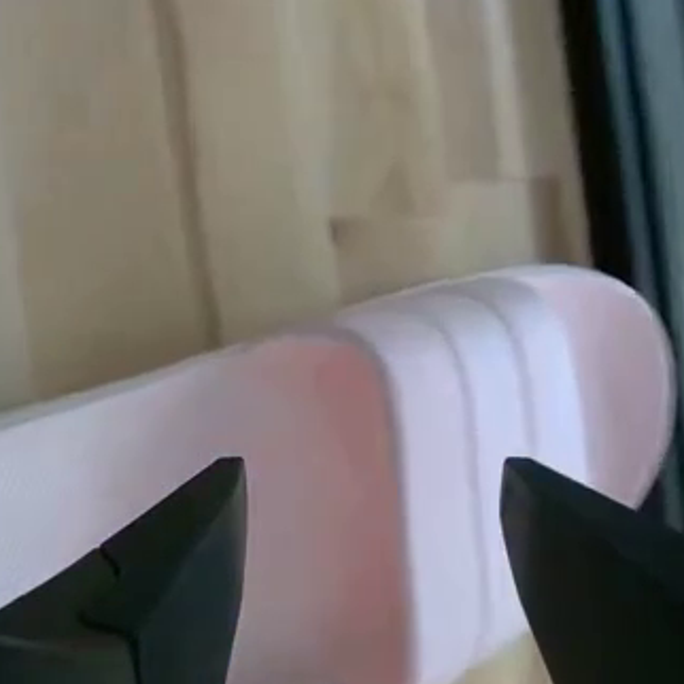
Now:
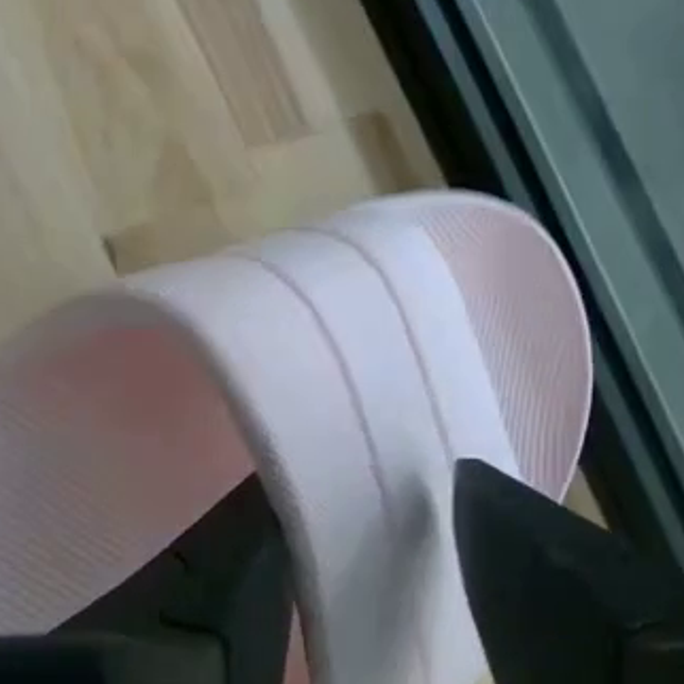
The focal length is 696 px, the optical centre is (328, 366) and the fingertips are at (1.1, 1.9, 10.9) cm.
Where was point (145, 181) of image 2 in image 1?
[371, 187]
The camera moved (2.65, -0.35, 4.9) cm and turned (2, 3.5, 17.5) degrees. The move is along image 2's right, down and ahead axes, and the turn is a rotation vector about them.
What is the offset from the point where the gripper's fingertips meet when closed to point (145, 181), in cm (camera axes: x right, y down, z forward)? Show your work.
Match in image 1: (371, 187)
Lens distortion: small
Corrected for the turn = (371, 187) rotated by (-2, -3.5, -17.5) degrees = (277, 214)
Parallax in x = 277 - 145 = 132 px
Pixels from centre = 277 - 328 = -51 px
Depth = (focal length × move right - pixels from centre × move ahead) / parallax = (696 × 2.65 - (-51) × 4.9) / 132 = (1844.4 - (-249.9)) / 132 = 2094.3 / 132 = 15.9 cm
Right of the camera = (x - centre x) × depth / focal length = (145 - 328) × 15.9 / 696 = -4.2 cm
Down from the camera = (y - centre y) × depth / focal length = (181 - 366) × 15.9 / 696 = -4.2 cm
Offset = (right, down, depth) - fingertips = (-4.2, -4.2, 15.9) - (1.1, 1.9, 10.9) = (-5.3, -6.1, 5.0) cm
Is that point where the fingertips would close? no
